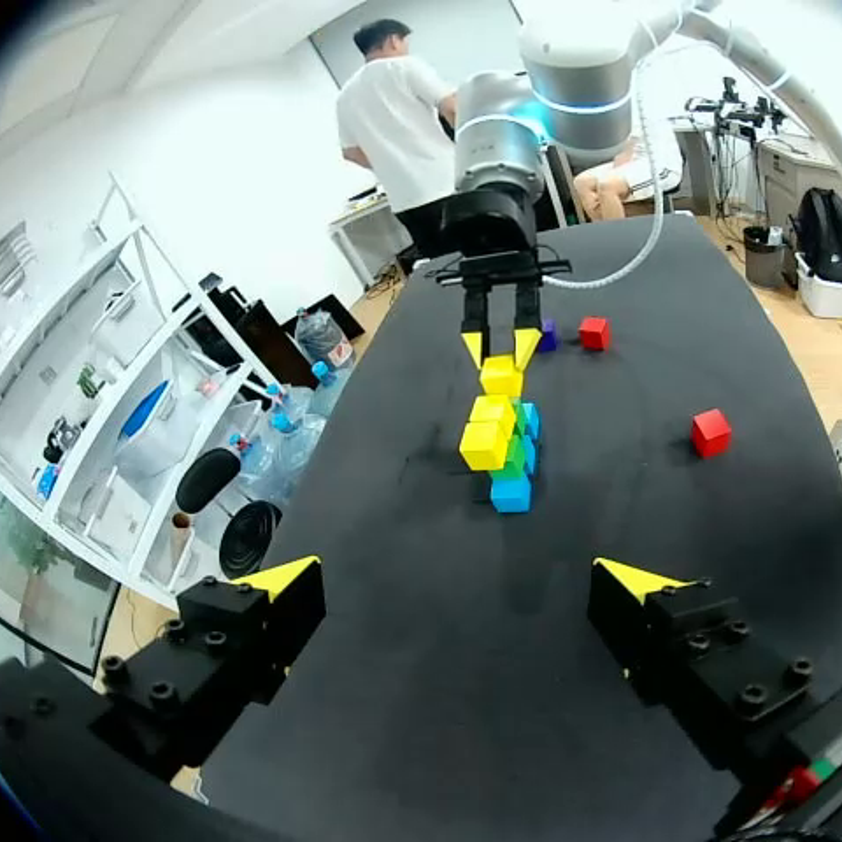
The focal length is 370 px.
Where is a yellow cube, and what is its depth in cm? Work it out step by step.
Position in the image: (485, 442)
Opposite edges: (485, 421), (485, 469)
Apparent size = 469 - 421 = 48 px
Physical size ≈ 4.0 cm
Distance from the camera = focal length * physical size / apparent size = 370 * 4.0 / 48 = 30.8 cm
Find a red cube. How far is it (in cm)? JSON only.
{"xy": [711, 434], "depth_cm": 27.9}
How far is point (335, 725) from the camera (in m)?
0.258
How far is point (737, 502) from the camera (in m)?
0.255
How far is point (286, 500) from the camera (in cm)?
132.4
